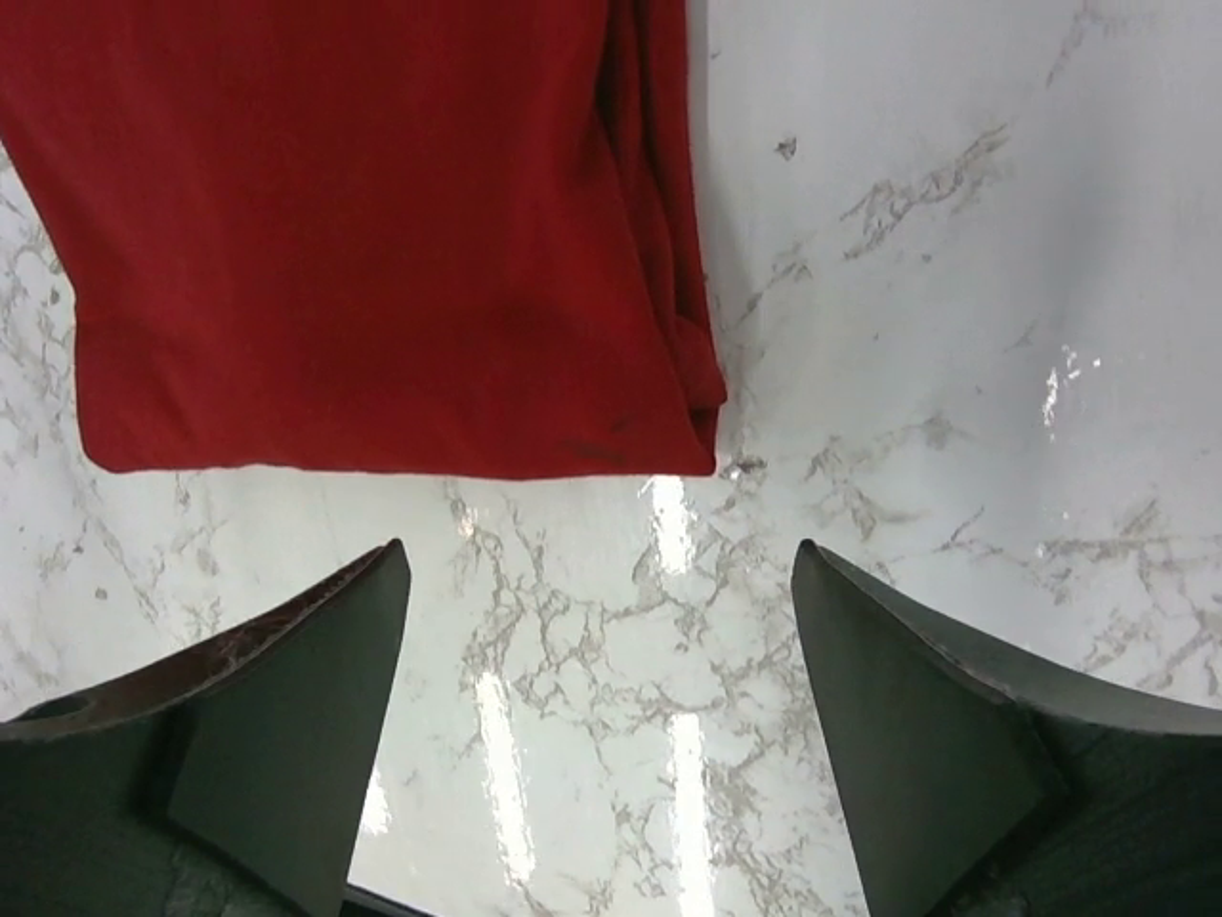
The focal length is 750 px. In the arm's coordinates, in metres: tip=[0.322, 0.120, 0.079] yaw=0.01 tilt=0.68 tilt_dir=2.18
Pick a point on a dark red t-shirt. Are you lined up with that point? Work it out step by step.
Dark red t-shirt: pixel (365, 230)
Where the gripper would land if it went straight down: (686, 479)
Error right in the image ≈ -0.080 m
Error up in the image ≈ 0.064 m
Image right, in the arm's axes = (cos(yaw), sin(yaw)) = (cos(0.01), sin(0.01)) = (1.000, 0.010)
Image up, in the arm's axes = (-sin(yaw), cos(yaw)) = (-0.010, 1.000)
Move = error right × image right + error up × image up = -0.080 × (1.000, 0.010) + 0.064 × (-0.010, 1.000) = (-0.081, 0.063) m
Target = tip + move = (0.322, 0.120) + (-0.081, 0.063) = (0.241, 0.183) m
Length of the move = √((-0.081)² + 0.063²) = 0.103 m
Lined up (within 0.02 m)? 0.103 ≥ 0.02, so no
